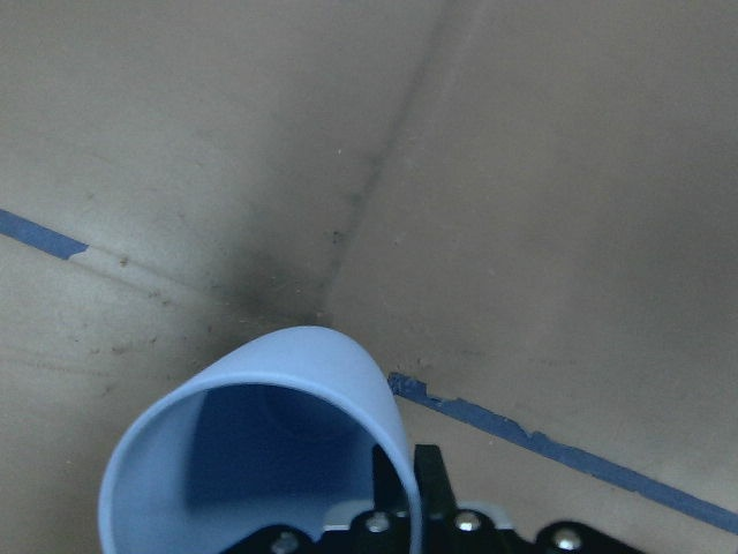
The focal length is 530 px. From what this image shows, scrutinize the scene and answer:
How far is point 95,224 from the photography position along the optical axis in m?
0.237

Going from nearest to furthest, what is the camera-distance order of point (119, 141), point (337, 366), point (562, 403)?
point (337, 366) → point (119, 141) → point (562, 403)

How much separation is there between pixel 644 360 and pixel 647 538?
0.092m

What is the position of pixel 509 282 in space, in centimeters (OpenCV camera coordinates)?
(6.3, 0.3, 25.0)

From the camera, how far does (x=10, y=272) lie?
23.8 centimetres

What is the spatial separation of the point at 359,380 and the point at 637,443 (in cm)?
16.4

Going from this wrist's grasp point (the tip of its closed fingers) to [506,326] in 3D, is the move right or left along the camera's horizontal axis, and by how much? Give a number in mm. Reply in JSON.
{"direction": "right", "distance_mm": 51}

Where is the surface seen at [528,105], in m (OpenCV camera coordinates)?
(0.070, -0.077, 0.242)

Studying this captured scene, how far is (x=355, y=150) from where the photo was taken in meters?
0.240

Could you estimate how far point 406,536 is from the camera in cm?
11.5

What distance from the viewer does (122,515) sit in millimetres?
154

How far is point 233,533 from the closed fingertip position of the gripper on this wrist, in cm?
7.0

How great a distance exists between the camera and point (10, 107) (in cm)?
23.1

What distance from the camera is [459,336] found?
251mm

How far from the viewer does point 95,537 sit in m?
0.252

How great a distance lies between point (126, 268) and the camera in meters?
0.240

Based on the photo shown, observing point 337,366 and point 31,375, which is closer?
point 337,366

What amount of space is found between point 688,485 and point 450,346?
0.464 feet

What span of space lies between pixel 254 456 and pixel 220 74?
16.5 cm

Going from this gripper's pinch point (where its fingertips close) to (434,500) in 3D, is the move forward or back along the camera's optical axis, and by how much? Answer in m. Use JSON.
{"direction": "back", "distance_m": 0.036}

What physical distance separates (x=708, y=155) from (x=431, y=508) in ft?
0.723

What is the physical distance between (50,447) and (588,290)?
0.860ft

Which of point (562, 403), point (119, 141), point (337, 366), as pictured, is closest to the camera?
point (337, 366)

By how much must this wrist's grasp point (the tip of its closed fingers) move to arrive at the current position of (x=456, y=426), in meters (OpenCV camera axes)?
(0.027, 0.013, 0.095)

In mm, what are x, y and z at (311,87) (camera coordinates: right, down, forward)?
(-28, -84, 236)

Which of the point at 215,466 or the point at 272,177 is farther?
the point at 272,177

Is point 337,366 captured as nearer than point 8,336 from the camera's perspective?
Yes
